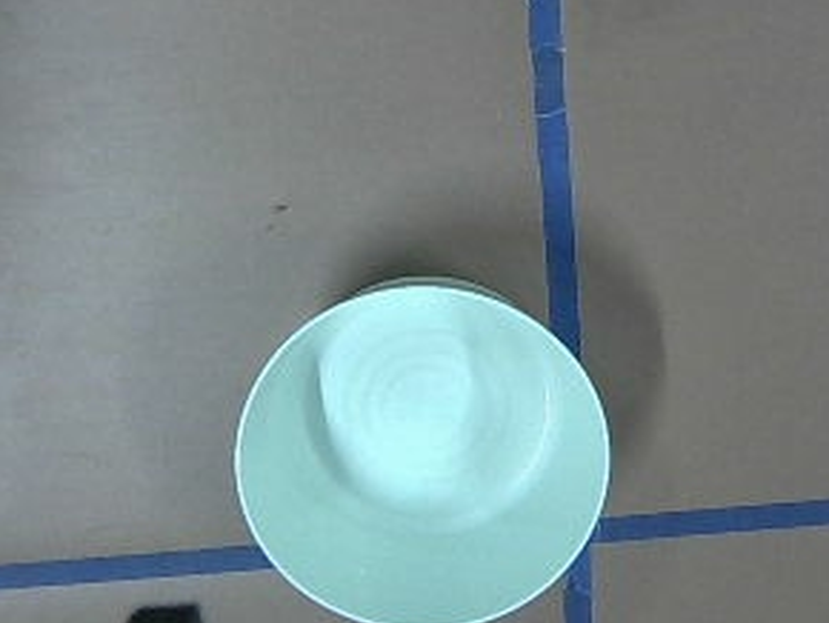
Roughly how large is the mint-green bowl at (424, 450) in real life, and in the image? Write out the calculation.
Actual span ≈ 12.1 cm
Opposite edges: (277, 350), (568, 568)
Span in pixels = √((568 − 277)² + (568 − 350)²) = 364 px
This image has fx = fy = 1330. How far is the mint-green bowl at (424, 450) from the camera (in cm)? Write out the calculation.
Distance = focal length × actual span ÷ span in pixels = 1330 × 12.1 ÷ 364 = 44.2 cm
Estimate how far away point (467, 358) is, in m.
0.461
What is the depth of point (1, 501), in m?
0.471
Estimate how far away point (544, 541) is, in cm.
45.1
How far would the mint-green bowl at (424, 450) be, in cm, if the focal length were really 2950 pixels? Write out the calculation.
Distance = focal length × actual span ÷ span in pixels = 2950 × 12.1 ÷ 364 = 98.1 cm
